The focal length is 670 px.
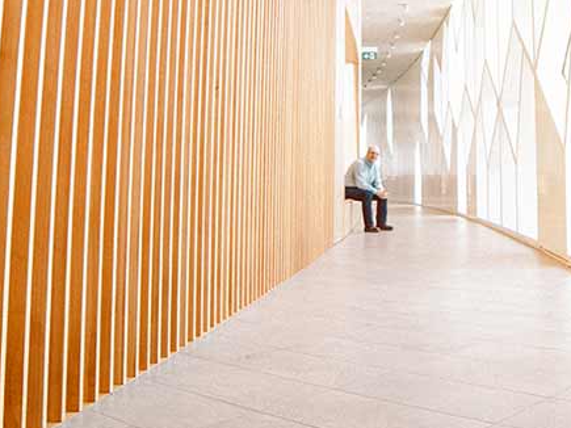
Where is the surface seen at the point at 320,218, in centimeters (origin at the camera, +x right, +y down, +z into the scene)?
(38, 3, 651)

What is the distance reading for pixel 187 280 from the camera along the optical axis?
313cm

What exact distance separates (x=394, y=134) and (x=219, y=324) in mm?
19552

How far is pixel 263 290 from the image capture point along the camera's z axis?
14.2ft

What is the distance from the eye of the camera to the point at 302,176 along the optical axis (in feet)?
18.2

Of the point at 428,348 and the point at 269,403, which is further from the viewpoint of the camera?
the point at 428,348

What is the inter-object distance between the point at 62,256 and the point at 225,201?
1448 mm

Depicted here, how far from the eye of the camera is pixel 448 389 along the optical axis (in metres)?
2.19

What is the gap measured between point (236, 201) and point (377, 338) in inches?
48.1

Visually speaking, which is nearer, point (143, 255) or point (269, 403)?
point (269, 403)

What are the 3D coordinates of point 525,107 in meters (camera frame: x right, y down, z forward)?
(2.84, -1.26, 7.47)

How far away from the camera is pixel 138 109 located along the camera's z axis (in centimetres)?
264

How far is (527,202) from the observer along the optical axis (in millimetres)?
7836

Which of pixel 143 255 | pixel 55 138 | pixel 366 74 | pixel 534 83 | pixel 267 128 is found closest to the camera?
pixel 55 138

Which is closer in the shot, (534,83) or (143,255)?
(143,255)

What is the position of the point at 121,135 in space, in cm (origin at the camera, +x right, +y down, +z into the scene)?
(-55, -29, 252)

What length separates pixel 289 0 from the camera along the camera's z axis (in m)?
4.86

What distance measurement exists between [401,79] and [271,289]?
18.7 m

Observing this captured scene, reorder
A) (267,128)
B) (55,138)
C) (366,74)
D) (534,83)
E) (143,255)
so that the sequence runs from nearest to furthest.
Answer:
(55,138), (143,255), (267,128), (534,83), (366,74)

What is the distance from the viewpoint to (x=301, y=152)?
5443 millimetres

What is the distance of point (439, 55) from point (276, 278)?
12271 millimetres

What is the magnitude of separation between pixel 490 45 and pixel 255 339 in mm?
7378

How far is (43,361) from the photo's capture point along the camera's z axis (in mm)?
2114
